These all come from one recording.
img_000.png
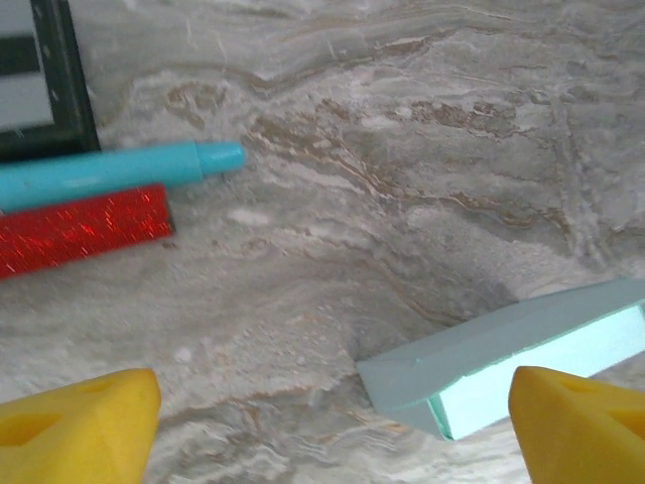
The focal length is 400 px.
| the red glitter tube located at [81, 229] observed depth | 0.258 metres. |
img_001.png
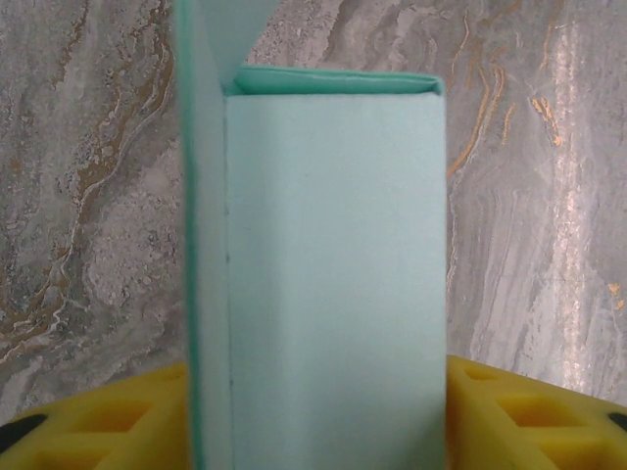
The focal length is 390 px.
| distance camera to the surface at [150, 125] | 0.181 metres. |
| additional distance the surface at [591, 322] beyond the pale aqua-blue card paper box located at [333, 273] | 0.092 metres. |
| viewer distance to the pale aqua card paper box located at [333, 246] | 0.072 metres. |
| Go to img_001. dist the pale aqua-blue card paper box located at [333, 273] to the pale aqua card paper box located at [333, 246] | 0.005 metres. |
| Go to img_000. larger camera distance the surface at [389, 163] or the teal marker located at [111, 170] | The surface at [389, 163]. |
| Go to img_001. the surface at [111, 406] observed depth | 0.071 metres. |
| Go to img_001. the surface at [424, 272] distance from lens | 0.073 metres. |
